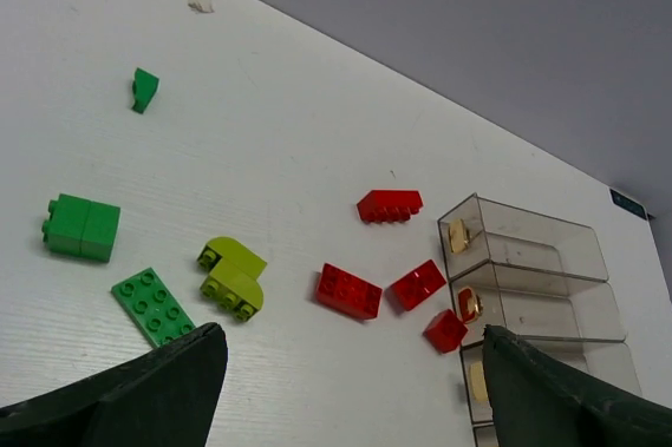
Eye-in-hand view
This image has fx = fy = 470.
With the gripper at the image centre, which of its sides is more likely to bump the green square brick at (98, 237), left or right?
Left

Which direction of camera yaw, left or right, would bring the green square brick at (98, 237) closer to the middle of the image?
Left

